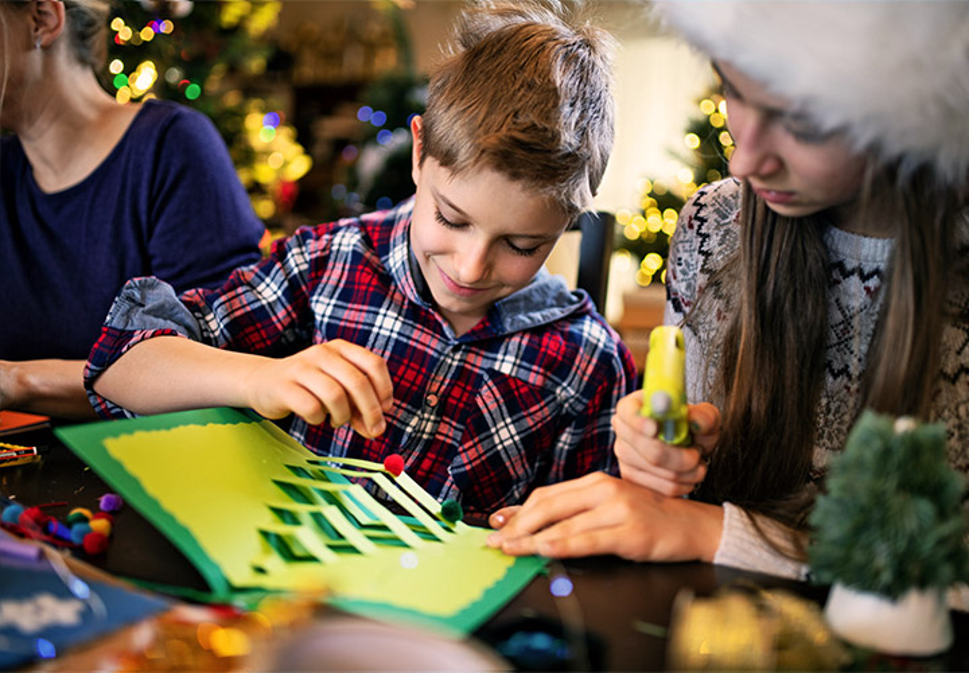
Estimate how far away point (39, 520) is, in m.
0.689
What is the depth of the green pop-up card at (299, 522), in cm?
67.4
